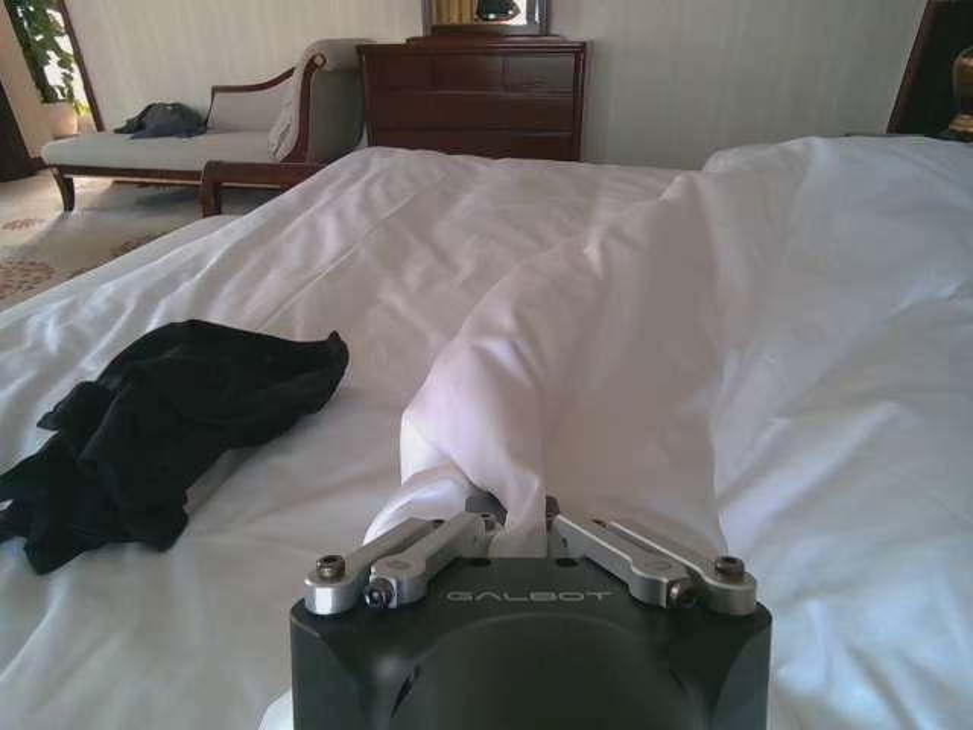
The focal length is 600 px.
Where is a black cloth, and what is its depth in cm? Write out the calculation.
Location: (163, 117)
Endpoints: (125, 122), (200, 118)
Apparent size = sqrt((200 - 125)^2 + (122 - 118)^2) = 75 px
Physical size: about 47.0 cm
Depth = focal length * physical size / apparent size = 600 * 47.0 / 75 = 376.0 cm
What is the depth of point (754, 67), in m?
3.081
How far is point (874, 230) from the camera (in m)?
0.596
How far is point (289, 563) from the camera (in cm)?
43.5
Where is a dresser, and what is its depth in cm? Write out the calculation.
Location: (478, 95)
Endpoints: (365, 90), (582, 99)
Apparent size = sqrt((582 - 365)^2 + (99 - 90)^2) = 217 px
Physical size: about 112.1 cm
Depth = focal length * physical size / apparent size = 600 * 112.1 / 217 = 310.0 cm
